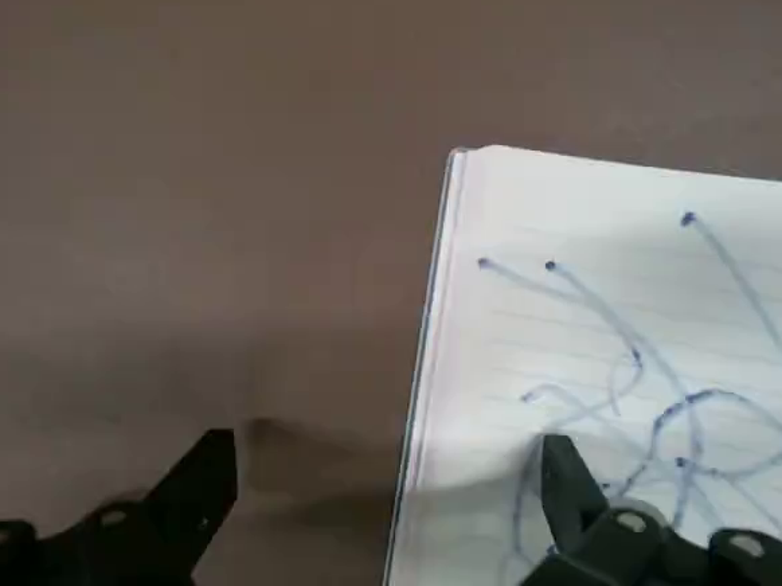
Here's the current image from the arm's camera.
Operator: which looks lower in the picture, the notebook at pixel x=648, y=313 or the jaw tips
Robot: the jaw tips
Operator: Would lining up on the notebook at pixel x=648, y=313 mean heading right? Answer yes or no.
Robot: yes
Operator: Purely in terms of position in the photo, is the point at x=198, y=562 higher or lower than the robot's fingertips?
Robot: lower
